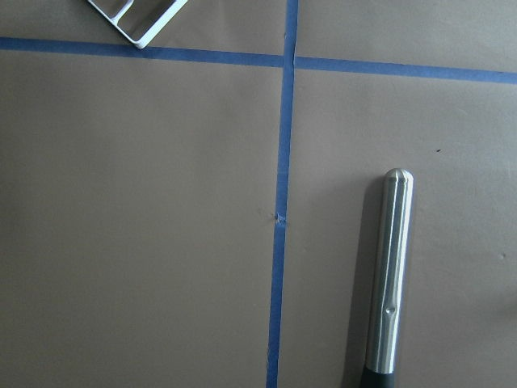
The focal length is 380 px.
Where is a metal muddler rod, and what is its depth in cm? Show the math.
Pixel: (396, 214)
Edge pixels: (375, 277), (402, 280)
Size in the image = sqrt((402 - 375)^2 + (280 - 277)^2) = 27 px
Physical size: about 2.3 cm
Depth = focal length * physical size / size in the image = 380 * 2.3 / 27 = 32.4 cm
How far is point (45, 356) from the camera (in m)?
0.321
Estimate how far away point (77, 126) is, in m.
0.309
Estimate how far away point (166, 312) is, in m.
0.325
